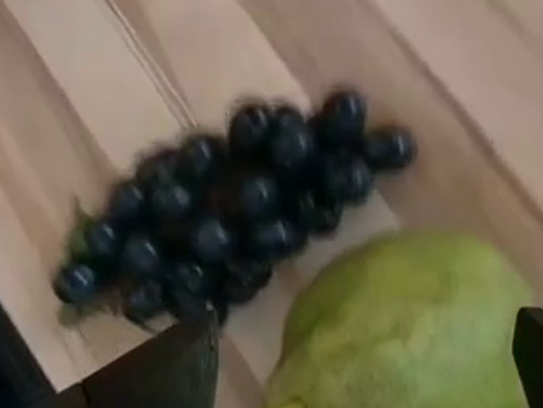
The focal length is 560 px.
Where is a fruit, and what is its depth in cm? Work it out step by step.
Location: (389, 148)
Edges: (363, 149), (415, 149)
Apparent size = 415 - 363 = 52 px
Actual size: about 1.8 cm
Distance = focal length * actual size / apparent size = 560 * 1.8 / 52 = 19.4 cm
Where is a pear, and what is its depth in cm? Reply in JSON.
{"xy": [392, 382], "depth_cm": 14.5}
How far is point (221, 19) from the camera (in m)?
0.228
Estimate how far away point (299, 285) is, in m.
0.229
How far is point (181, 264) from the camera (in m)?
0.202
